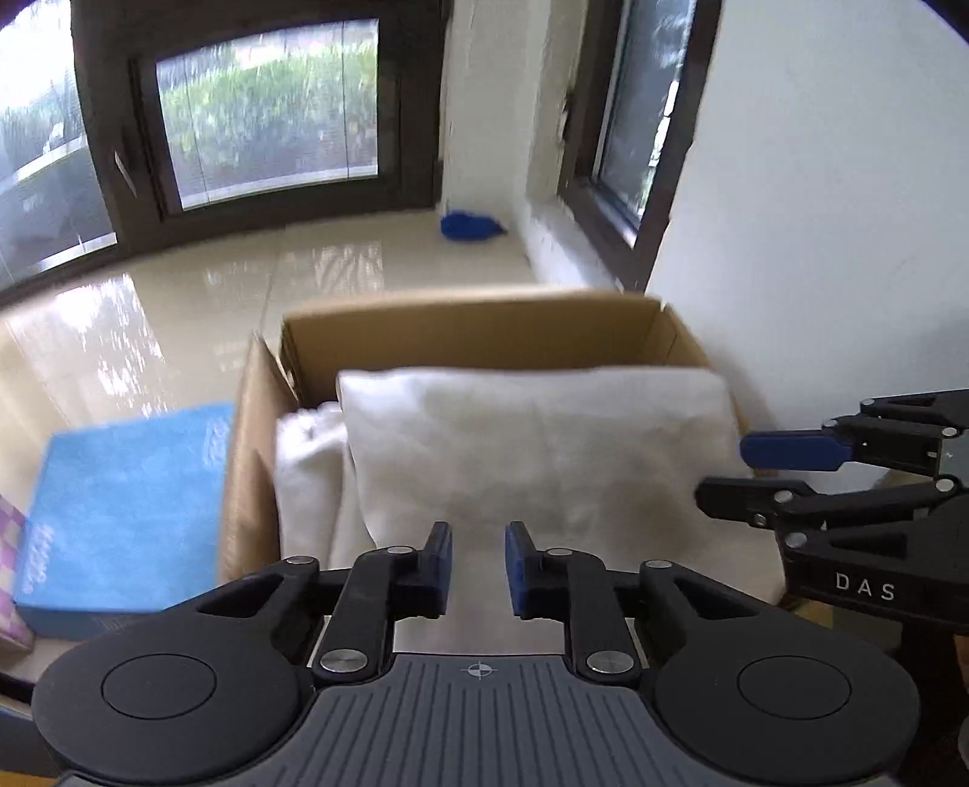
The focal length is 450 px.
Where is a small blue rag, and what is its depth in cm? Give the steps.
Pixel: (470, 226)
Opposite edges: (439, 224), (505, 229)
Size in pixels = sqrt((505 - 439)^2 + (229 - 224)^2) = 66 px
True size ≈ 14.3 cm
Depth = focal length * true size / size in pixels = 450 * 14.3 / 66 = 97.5 cm
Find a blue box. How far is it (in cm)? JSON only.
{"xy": [121, 509], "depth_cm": 34.9}
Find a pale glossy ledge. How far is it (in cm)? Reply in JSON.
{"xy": [181, 339], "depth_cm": 64.3}
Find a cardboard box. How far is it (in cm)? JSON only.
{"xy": [479, 330], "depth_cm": 34.0}
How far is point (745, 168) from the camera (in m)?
0.31
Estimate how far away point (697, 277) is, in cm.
40.8
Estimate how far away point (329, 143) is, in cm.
82.9
